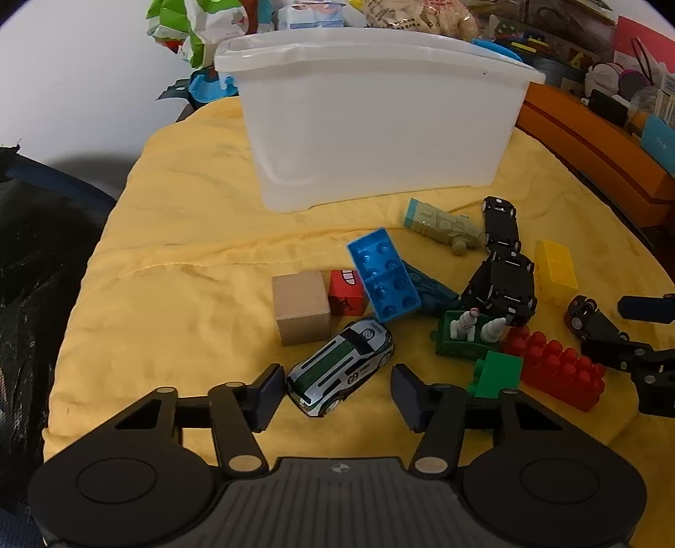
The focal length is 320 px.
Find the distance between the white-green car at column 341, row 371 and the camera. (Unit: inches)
6.0 in
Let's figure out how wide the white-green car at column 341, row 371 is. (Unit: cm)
2.9 cm
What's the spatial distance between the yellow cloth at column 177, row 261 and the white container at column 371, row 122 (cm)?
18.0 cm
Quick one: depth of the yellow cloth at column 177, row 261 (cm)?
21.9 cm
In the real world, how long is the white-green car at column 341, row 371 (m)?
0.062 m
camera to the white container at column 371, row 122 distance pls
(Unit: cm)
20.7 cm
